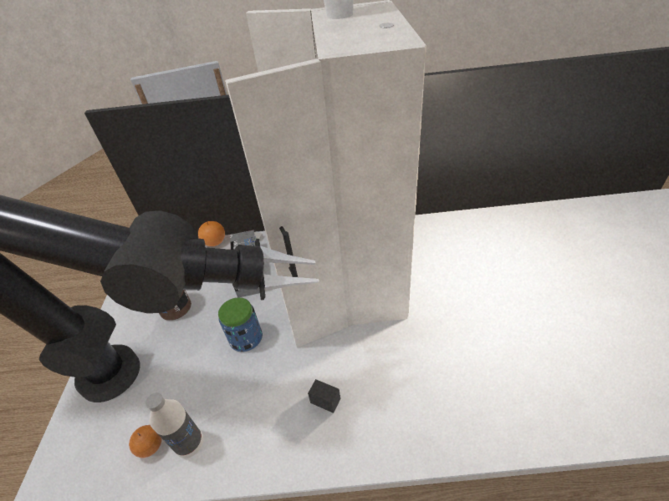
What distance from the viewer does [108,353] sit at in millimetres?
935

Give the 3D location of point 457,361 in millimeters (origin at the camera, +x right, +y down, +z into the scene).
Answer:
(290, 260, 957)

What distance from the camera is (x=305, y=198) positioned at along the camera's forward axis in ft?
2.437

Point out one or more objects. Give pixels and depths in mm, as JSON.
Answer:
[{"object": "bottle", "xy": [174, 425], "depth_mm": 762}, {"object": "block", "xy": [324, 396], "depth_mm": 871}, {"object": "jar", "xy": [240, 324], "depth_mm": 953}]

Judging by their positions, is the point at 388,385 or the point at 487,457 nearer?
the point at 487,457

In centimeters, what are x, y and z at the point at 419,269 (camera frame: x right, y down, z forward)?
(24.6, 5.4, 118.0)

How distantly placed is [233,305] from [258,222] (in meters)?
0.601

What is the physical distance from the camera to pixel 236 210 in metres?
1.491

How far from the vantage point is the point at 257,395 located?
3.074 ft

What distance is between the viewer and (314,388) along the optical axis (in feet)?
2.904

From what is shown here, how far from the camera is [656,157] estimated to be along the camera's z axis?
1.445m

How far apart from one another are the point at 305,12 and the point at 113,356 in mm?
871

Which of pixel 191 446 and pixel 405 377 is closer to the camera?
pixel 191 446

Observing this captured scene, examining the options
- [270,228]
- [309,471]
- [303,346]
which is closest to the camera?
[270,228]

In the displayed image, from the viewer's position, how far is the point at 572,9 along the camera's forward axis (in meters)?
2.287

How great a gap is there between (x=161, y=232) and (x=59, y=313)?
408mm

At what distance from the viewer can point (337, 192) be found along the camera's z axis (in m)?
0.769

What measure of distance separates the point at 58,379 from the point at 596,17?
128.68 inches
